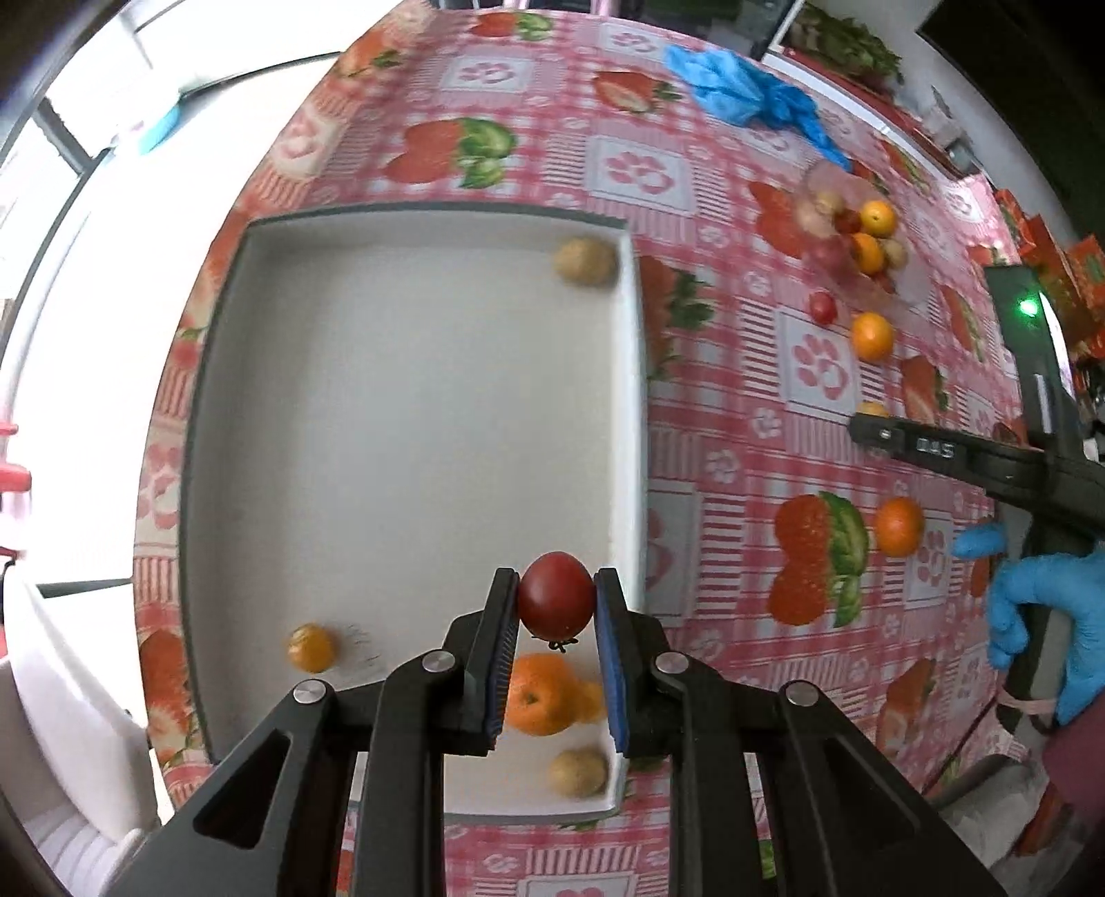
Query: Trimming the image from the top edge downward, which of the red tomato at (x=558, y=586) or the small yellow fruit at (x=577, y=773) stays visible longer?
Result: The small yellow fruit
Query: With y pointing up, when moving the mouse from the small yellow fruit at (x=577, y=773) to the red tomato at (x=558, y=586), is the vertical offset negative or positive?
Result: Positive
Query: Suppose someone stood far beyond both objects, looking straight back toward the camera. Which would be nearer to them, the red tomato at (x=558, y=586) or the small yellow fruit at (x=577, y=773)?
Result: The small yellow fruit
